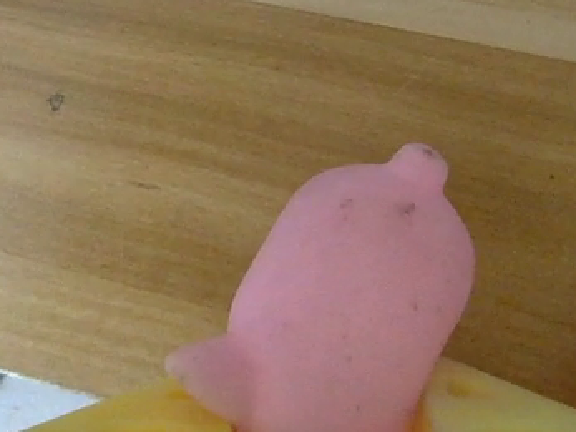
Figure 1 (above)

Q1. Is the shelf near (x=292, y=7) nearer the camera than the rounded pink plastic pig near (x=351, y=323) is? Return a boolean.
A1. false

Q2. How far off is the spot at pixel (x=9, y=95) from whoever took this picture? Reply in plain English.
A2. It's roughly 0.125 meters from the lens.

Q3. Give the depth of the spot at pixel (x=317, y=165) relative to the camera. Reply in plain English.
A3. The depth is 0.115 meters.

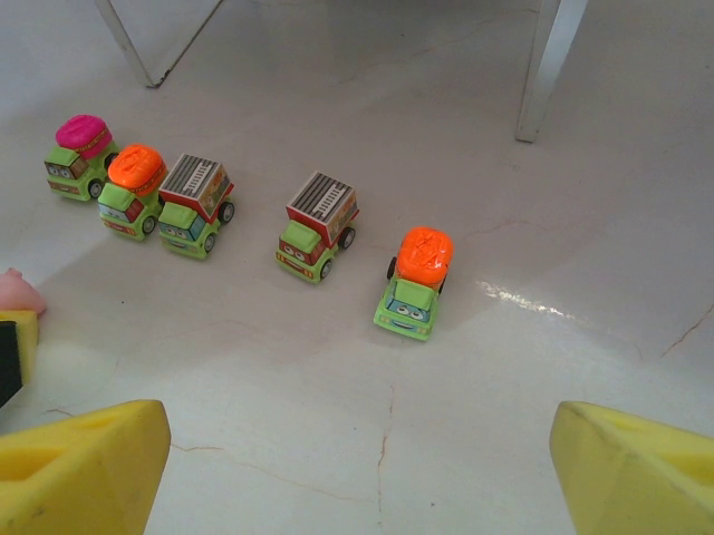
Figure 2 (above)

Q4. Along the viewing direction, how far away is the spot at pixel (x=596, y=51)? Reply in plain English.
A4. The camera is 0.323 meters from the spot at pixel (x=596, y=51).

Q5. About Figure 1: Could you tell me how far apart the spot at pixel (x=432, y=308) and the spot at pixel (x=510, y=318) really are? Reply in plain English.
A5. Around 0.029 meters, point to point.

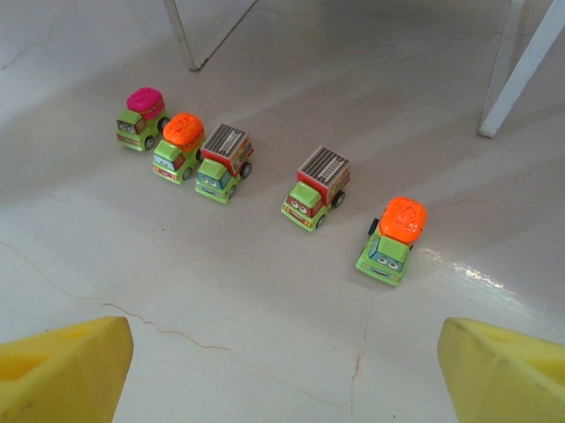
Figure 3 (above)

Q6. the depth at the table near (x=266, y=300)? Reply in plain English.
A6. About 0.230 meters.

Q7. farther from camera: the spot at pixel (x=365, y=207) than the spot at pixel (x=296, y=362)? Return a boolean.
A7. true

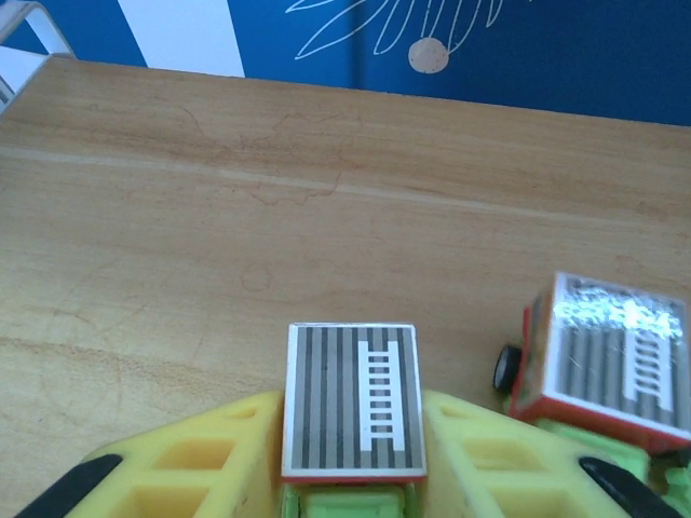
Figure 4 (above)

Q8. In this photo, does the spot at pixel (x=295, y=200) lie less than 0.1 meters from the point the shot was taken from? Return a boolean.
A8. false

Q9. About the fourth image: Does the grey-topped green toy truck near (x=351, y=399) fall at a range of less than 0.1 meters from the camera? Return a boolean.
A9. true

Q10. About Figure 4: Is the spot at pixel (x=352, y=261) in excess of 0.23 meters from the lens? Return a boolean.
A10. false

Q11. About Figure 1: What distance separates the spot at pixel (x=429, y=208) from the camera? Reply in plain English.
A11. Roughly 0.084 meters.

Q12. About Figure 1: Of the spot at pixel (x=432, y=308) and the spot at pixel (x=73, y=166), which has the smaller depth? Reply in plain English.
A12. The spot at pixel (x=432, y=308), it seems.

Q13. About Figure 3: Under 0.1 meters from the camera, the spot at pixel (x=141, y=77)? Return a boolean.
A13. false

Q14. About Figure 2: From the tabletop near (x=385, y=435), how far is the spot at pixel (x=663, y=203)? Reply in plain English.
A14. My estimate is 0.211 meters.

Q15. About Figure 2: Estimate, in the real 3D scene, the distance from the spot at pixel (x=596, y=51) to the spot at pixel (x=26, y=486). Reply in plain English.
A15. Straight line: 0.395 meters.

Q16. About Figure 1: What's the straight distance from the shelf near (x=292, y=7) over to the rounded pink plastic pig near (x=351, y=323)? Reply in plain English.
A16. My estimate is 0.074 meters.

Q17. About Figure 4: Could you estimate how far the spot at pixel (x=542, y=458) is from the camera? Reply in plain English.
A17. Around 0.064 meters.

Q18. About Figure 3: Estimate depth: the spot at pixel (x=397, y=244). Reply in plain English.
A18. That's 0.210 meters.

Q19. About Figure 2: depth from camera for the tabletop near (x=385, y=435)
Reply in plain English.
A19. Depth: 0.207 meters.

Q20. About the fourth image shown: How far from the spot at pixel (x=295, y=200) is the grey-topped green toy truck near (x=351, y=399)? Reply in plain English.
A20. I'd say 0.086 meters.

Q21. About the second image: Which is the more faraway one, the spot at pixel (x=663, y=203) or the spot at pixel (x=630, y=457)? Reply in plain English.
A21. I'd go with the spot at pixel (x=663, y=203).

